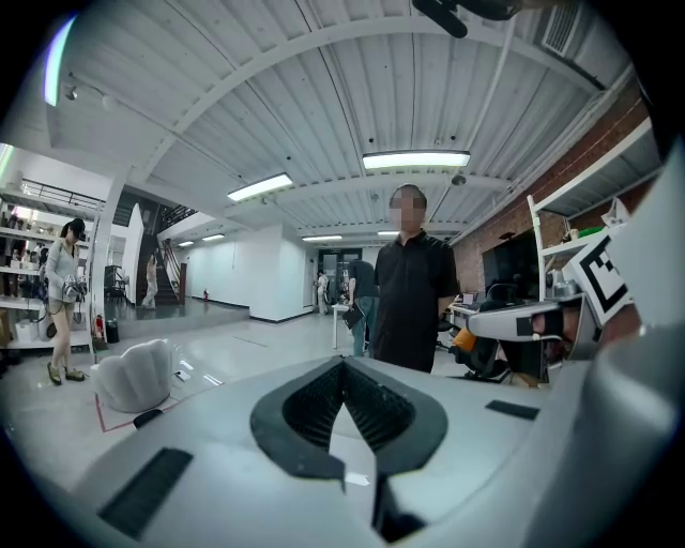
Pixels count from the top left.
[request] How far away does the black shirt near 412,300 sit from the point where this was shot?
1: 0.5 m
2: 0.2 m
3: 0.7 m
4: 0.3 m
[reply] 3
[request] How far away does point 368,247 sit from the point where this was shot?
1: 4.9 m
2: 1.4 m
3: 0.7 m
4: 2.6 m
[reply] 1
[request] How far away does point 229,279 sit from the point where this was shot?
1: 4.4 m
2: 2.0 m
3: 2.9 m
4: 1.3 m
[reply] 1
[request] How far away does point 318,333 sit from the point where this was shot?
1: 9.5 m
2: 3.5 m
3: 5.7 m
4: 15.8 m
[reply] 2
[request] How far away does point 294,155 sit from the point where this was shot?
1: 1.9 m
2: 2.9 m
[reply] 1
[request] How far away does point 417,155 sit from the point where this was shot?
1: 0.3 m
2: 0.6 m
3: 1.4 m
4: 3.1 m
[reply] 3
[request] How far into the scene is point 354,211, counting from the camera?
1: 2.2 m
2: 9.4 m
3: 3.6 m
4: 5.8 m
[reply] 3
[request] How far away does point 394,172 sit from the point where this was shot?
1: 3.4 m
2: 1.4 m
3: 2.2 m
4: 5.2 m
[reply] 3
